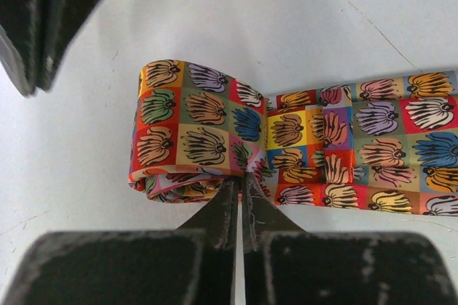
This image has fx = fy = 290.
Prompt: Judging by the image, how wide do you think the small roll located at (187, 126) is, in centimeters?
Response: 6.4 cm

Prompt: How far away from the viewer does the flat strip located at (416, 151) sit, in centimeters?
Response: 12.7 cm

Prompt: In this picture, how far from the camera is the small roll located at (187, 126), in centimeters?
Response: 12.7 cm

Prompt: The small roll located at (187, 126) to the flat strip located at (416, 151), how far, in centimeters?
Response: 10.2 cm

